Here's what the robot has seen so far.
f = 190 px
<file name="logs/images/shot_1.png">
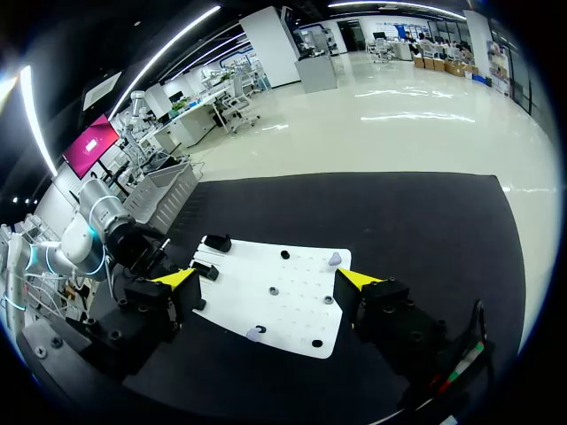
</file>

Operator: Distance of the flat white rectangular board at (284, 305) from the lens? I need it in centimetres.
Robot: About 23.3 centimetres from the camera.
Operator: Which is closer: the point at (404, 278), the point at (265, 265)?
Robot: The point at (404, 278) is closer to the camera.
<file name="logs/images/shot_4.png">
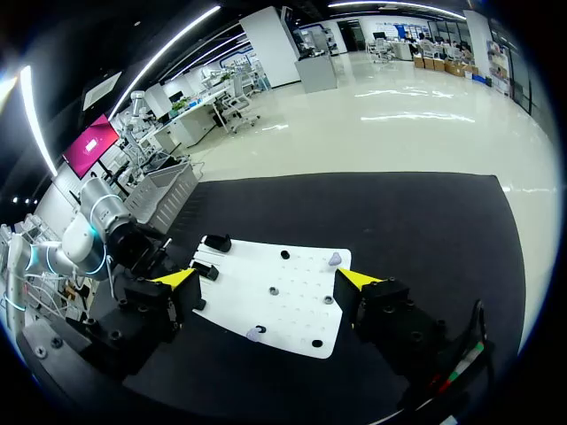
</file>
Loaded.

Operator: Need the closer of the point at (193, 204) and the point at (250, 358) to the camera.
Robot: The point at (250, 358), it seems.
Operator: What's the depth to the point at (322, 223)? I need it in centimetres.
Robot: 30.8 centimetres, roughly.
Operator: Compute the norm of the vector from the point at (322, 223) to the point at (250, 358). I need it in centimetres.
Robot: approx 24.3 centimetres
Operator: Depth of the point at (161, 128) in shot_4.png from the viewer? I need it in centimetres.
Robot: Roughly 324.1 centimetres from the viewpoint.
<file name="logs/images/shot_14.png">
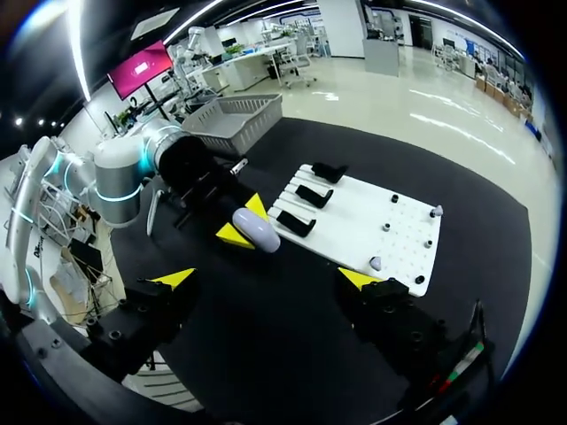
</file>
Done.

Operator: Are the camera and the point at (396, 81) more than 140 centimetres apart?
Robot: Yes
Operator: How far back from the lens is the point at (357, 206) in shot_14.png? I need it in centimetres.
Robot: It's roughly 29.1 centimetres from the lens.
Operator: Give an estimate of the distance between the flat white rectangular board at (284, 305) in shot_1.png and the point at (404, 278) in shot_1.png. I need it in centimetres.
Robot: Straight line: 17.1 centimetres.
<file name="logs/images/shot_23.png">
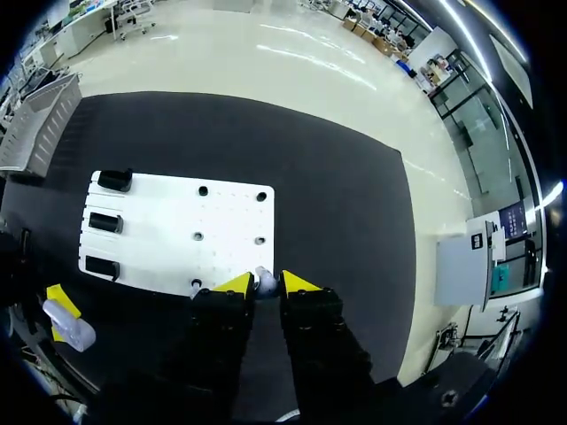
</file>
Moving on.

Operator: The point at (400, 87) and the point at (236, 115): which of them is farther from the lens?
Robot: The point at (400, 87), it's more distant.
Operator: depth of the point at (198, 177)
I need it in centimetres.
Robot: It's roughly 24.8 centimetres from the lens.
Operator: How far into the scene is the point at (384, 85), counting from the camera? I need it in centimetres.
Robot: About 210.0 centimetres.
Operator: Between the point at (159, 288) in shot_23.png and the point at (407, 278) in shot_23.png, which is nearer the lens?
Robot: The point at (159, 288) in shot_23.png is closest.
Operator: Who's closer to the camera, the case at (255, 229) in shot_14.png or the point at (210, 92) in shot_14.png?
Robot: The case at (255, 229) in shot_14.png, I think.
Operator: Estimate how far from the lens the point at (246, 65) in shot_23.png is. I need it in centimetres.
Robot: It's 139.4 centimetres away.
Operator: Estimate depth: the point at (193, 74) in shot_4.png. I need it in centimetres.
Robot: Depth: 457.9 centimetres.
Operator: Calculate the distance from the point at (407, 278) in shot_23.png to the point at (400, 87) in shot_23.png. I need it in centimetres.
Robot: Somewhere around 370.2 centimetres.
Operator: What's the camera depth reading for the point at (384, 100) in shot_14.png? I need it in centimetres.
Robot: The camera is 186.2 centimetres from the point at (384, 100) in shot_14.png.
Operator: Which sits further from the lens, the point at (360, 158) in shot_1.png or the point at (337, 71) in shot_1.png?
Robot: The point at (337, 71) in shot_1.png, it's more distant.
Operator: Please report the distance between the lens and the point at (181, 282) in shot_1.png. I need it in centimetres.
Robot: 8.2 centimetres or so.
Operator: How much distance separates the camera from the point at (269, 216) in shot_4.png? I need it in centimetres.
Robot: 36.3 centimetres from the camera.
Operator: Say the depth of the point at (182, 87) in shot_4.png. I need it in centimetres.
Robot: Looks like 463.6 centimetres.
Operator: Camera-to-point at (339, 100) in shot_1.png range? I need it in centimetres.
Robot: Approximately 254.7 centimetres.
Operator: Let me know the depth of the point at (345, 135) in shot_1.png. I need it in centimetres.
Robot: It's about 184.6 centimetres away.
